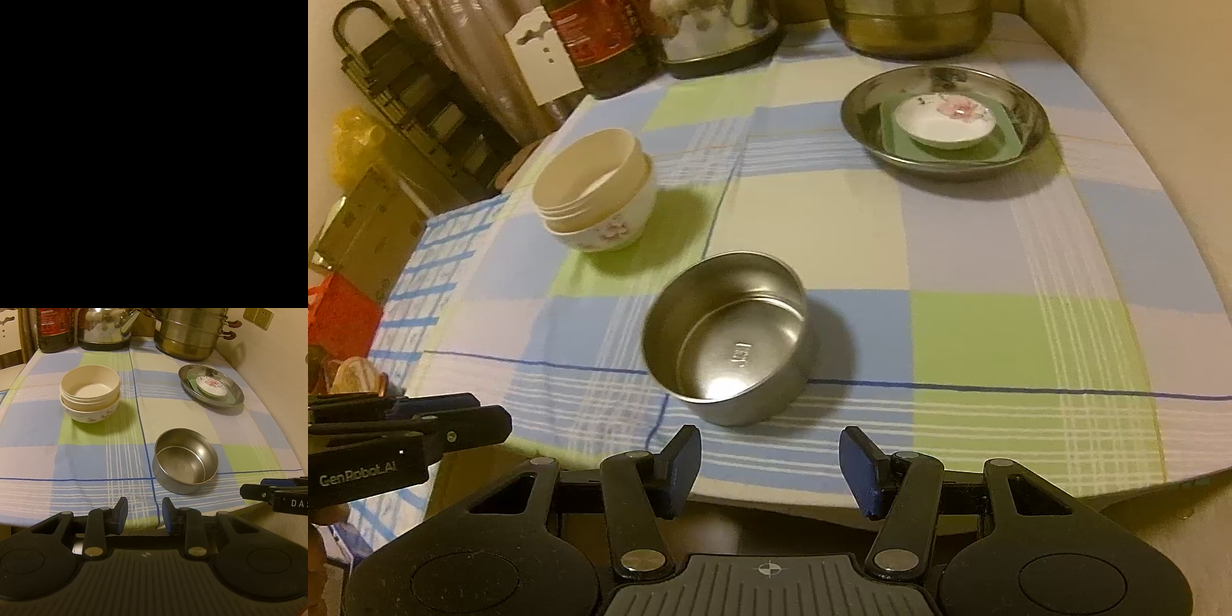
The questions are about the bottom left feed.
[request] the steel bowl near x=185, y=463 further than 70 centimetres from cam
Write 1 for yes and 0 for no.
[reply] 0
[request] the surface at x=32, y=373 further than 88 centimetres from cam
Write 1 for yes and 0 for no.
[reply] 0
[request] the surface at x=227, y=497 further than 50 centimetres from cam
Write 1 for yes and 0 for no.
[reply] 0
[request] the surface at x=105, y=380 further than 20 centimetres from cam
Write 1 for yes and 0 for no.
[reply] 1
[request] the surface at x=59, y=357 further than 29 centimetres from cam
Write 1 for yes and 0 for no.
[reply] 1
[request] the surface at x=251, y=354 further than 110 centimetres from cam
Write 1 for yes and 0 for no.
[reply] 0
